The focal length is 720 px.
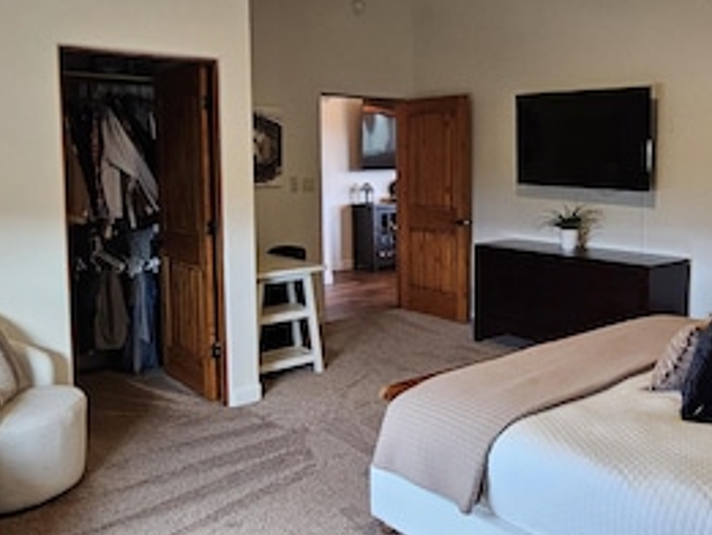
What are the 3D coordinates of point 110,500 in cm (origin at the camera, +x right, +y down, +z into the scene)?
(-100, 96, 328)

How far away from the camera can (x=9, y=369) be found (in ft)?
11.3

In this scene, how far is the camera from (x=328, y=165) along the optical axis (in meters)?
8.96

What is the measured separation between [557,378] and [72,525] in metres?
2.00

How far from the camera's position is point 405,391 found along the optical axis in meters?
2.84

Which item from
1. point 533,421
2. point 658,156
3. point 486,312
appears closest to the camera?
point 533,421

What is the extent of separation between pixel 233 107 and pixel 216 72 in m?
0.21

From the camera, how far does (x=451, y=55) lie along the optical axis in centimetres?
616

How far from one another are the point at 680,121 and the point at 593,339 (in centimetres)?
229

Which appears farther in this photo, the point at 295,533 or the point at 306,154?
the point at 306,154

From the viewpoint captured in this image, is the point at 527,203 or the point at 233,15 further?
the point at 527,203

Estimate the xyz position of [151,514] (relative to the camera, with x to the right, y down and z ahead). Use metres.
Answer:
(-0.80, 0.99, 3.14)

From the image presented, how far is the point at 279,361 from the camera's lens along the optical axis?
4.87 metres

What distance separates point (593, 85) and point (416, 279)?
249cm

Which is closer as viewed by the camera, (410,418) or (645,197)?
(410,418)

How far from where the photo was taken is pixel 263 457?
11.9ft

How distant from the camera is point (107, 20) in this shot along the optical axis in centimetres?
373

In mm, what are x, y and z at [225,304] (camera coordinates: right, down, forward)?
(-712, 195, 4286)

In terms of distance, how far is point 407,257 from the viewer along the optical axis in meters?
6.76

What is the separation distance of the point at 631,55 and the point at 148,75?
3315 mm

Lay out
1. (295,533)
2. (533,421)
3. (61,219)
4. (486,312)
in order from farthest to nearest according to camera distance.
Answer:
(486,312) → (61,219) → (295,533) → (533,421)

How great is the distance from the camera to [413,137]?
6.54 meters

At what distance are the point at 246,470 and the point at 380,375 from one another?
1507mm
